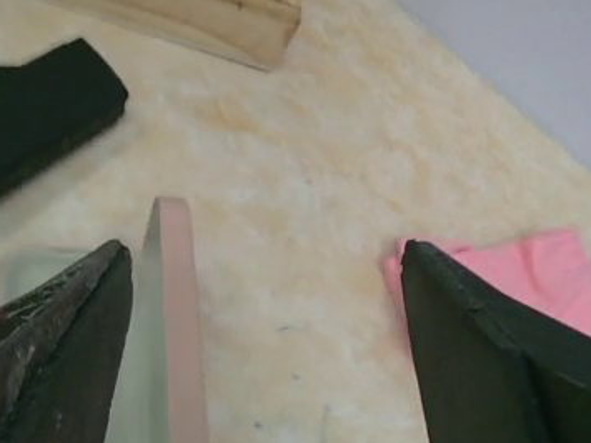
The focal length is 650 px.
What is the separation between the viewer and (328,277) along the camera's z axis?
41.2 centimetres

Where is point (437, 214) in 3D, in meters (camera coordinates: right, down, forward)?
(0.104, -0.006, 0.482)

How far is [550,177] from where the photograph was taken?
1.860 ft

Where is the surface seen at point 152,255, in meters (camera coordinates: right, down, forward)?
(-0.064, 0.015, 0.295)

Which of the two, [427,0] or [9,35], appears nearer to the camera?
[9,35]

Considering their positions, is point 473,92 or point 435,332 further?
point 473,92

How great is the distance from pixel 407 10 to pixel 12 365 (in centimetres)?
57.9

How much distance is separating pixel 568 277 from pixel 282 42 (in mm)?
263

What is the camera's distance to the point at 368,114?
0.504 metres

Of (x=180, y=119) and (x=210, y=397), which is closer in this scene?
(x=210, y=397)

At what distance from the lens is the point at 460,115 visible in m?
0.555

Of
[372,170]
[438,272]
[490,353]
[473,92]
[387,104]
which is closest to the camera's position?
[490,353]

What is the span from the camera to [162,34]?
1.458 ft

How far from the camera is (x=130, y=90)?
41.4cm

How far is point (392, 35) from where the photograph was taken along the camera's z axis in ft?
1.875

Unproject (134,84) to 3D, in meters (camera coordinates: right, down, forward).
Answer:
(-0.105, -0.090, 0.418)

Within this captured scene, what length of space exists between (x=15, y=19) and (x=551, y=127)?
0.460m

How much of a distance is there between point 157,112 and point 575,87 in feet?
1.213

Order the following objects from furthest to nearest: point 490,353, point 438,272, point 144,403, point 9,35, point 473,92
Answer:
point 473,92 > point 9,35 > point 144,403 > point 438,272 > point 490,353

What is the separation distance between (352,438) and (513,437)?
29.6cm

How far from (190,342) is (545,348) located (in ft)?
0.628

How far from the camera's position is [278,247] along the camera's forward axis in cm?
40.6

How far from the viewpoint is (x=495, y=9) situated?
560 millimetres
